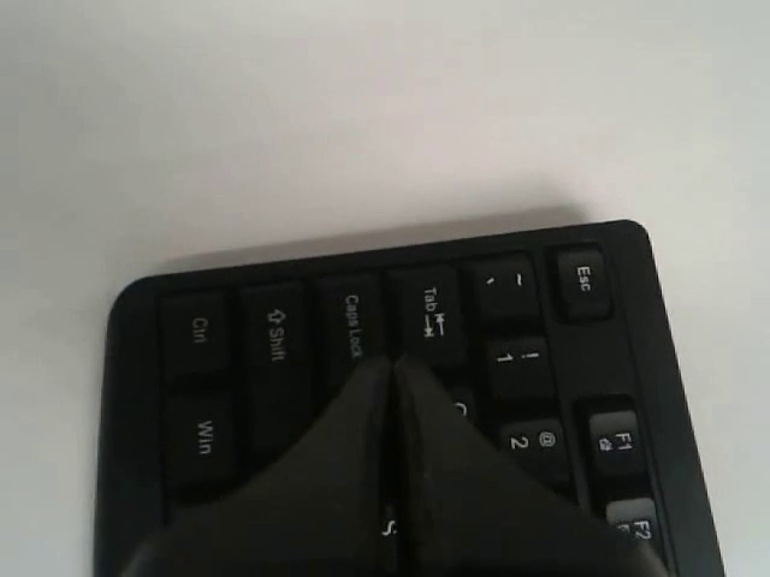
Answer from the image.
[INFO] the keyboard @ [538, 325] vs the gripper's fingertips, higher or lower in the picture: higher
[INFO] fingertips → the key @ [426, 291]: 38 mm
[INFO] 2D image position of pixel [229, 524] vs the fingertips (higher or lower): lower
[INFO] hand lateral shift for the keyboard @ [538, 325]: right: 36 mm
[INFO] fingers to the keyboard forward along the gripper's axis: 28 mm
